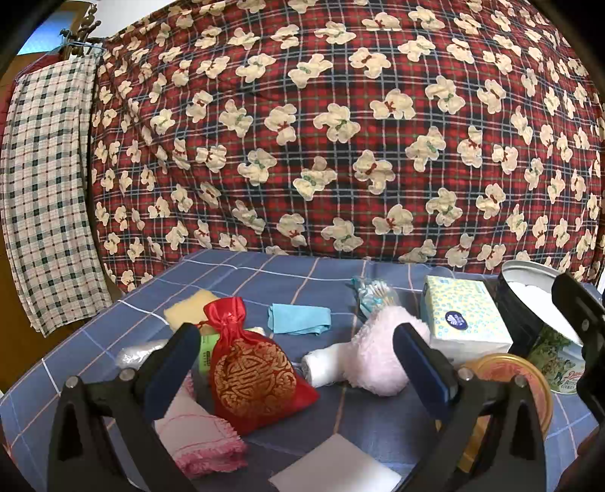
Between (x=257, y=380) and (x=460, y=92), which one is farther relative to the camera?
(x=460, y=92)

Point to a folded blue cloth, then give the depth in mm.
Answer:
[298,319], 268 mm

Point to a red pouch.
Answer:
(253, 374)

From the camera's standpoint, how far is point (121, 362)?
142mm

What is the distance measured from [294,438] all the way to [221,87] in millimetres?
547

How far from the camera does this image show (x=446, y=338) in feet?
0.546

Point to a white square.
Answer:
(336, 467)

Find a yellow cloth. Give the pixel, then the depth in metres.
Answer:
(186, 309), 0.237 metres

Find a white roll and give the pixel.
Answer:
(317,369)

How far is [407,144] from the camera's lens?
320 mm

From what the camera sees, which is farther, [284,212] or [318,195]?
[284,212]

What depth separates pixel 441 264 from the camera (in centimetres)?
40.4

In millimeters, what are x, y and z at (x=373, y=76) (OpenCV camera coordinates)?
(130, -307, 284)

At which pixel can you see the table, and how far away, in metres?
(294, 269), 0.422 metres

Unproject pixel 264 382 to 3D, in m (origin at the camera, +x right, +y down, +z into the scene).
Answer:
(-0.023, 0.091, 0.153)

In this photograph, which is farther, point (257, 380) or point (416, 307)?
point (416, 307)

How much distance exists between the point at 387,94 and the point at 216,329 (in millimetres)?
416

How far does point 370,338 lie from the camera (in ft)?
0.528

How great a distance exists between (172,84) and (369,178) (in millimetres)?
497

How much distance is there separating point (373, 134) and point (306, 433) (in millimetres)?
407

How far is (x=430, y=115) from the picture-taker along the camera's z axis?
286mm

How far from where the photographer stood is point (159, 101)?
0.393 metres

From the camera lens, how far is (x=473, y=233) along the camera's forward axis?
355 mm
